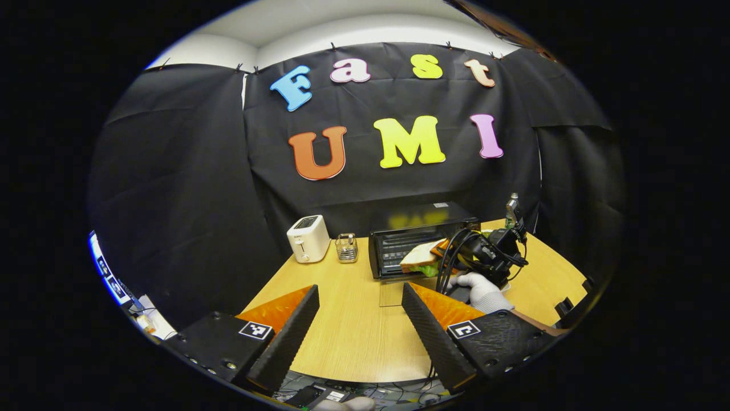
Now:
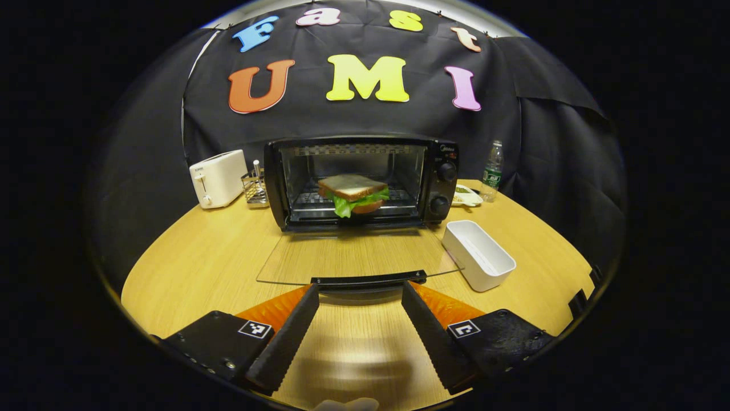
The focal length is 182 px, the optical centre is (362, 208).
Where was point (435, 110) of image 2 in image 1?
[467, 164]
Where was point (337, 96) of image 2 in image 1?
[389, 164]
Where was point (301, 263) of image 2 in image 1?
[394, 297]
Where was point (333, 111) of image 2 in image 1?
[387, 177]
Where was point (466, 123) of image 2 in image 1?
[493, 169]
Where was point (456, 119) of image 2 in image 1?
[484, 168]
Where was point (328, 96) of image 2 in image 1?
[382, 164]
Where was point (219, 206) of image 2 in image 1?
[314, 261]
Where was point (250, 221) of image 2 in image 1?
[346, 273]
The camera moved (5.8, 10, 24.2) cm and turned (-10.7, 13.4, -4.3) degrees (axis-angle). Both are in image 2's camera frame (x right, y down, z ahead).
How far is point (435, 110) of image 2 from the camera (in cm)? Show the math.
In image 1: (467, 164)
Lens distortion: too large to triangulate
Estimated depth ~ 65.4 cm
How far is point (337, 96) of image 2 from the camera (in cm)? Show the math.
In image 1: (389, 164)
Lens distortion: too large to triangulate
Estimated depth ~ 59.9 cm
